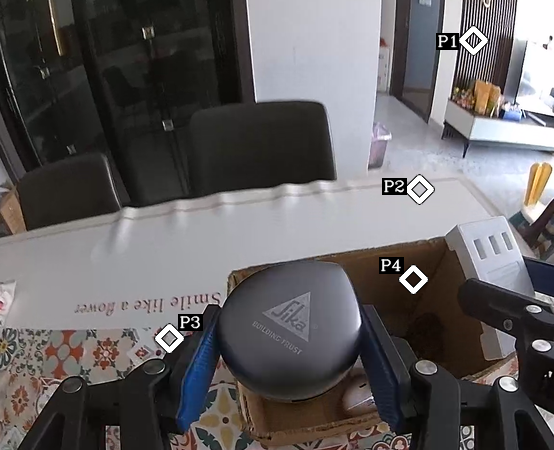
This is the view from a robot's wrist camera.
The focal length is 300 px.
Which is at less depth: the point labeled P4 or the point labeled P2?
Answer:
the point labeled P4
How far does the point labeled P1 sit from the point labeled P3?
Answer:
2855 mm
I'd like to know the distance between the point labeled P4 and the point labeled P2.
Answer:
350 mm
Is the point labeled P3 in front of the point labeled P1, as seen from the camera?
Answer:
yes
